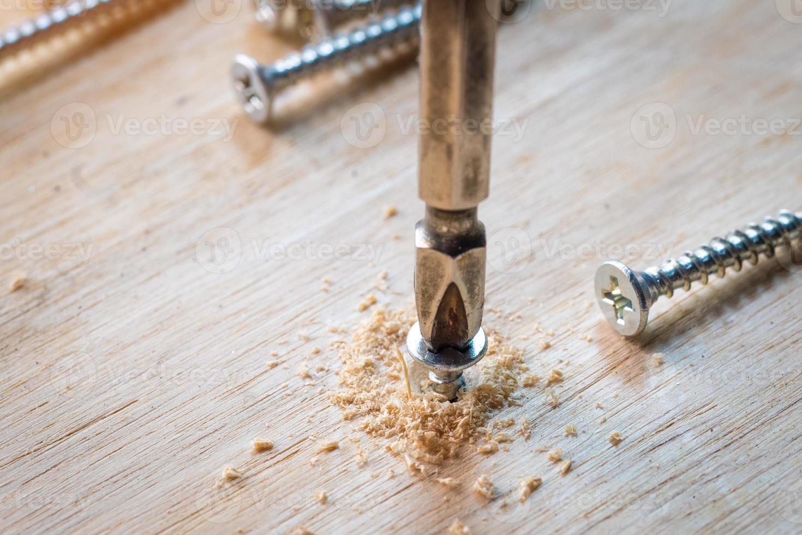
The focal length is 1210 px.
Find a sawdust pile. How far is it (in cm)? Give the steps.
Position in the image: (421, 411)
Opposite edges: (339, 376), (519, 403)
Size in pixels = √((519 − 339)² + (403 − 376)²) = 182 px
Physical size ≈ 1.7 cm
Distance = focal length × physical size ÷ size in pixels = 1210 × 1.7 ÷ 182 = 11.3 cm
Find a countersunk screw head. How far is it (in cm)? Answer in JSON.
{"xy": [621, 297], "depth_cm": 11.8}
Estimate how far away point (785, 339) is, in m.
0.118
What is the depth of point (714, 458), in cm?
10.8
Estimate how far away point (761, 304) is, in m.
0.122
